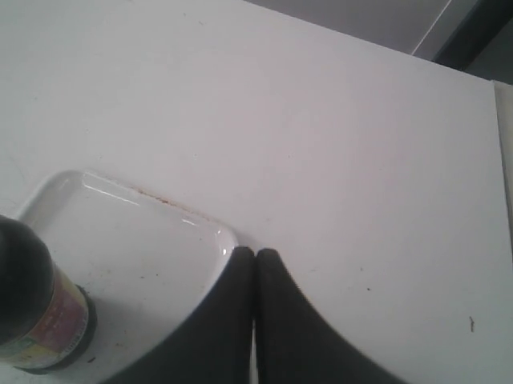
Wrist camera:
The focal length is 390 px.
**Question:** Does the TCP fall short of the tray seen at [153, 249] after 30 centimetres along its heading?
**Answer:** no

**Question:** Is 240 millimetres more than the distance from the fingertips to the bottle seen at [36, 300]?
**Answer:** yes

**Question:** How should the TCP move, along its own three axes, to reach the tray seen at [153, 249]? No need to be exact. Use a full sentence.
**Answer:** In the gripper frame, the offset from the fingertips to the tray seen at [153, 249] is 9 centimetres to the left, 12 centimetres down and 22 centimetres forward.

